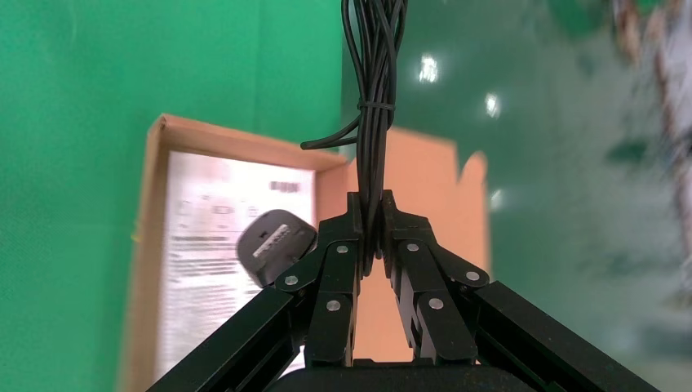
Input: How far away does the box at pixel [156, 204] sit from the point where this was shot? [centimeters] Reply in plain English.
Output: Around 29.0 cm.
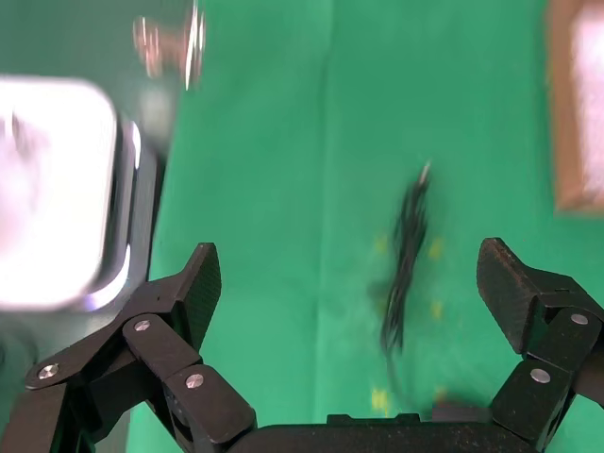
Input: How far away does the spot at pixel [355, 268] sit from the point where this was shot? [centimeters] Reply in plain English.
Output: Around 39.5 cm.
